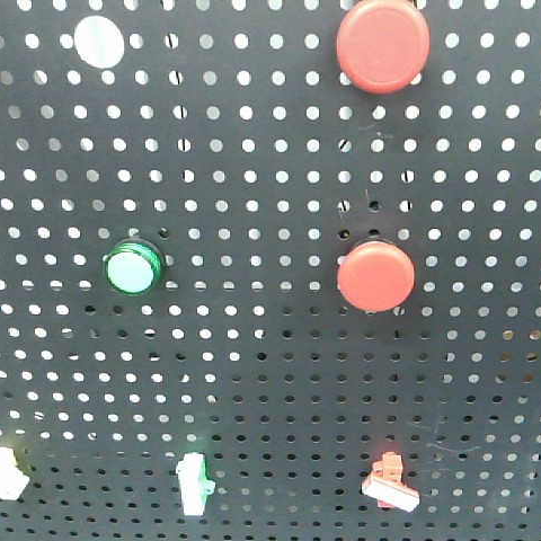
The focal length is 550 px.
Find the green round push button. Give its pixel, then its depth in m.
(130, 267), 0.287 m
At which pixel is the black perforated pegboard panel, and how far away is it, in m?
(526, 379), 0.335 m
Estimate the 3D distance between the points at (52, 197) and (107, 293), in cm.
5.9
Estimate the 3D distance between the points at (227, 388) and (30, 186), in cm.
15.6
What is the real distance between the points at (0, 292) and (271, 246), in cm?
15.6
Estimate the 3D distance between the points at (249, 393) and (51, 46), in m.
0.21
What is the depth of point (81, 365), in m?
0.34
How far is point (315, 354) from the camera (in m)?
0.33
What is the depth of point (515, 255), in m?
0.30
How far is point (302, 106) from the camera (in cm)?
26.3
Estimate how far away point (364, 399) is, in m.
0.34
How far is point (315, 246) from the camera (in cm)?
29.7
